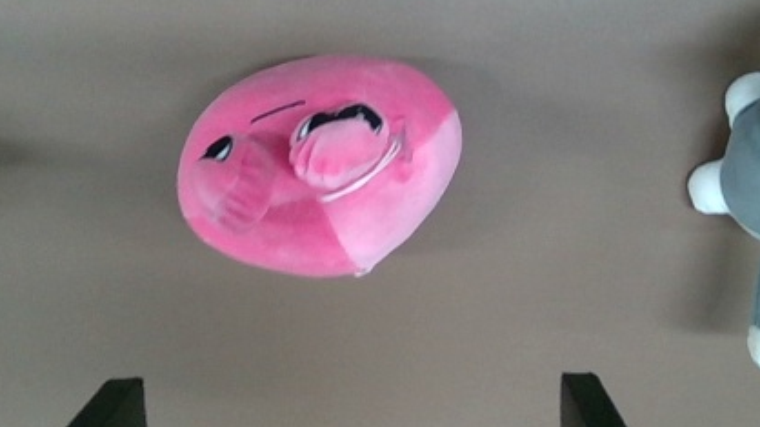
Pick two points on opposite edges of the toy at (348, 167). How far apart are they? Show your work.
Physical size ≈ 16.1 cm
Opposite edges: (188, 141), (446, 184)
Size in pixels = √((446 - 188)² + (184 - 141)²) = 262 px
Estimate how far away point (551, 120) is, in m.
0.539
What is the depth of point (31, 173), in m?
0.555
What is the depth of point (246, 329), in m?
0.581
